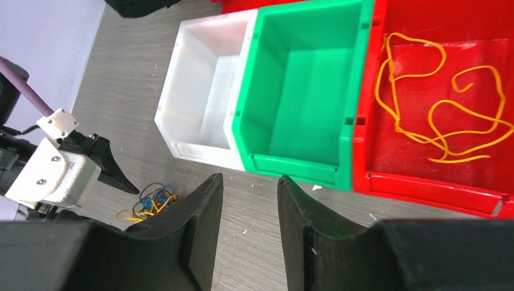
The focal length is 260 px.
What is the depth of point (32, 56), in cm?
59.2
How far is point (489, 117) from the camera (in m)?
0.231
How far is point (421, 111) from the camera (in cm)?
26.1
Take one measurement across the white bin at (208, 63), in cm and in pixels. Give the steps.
Physical size ~ 18.4 cm
Edges: (197, 161), (210, 17)
Size in the image = sqrt((210 - 197)**2 + (161 - 17)**2) = 145 px
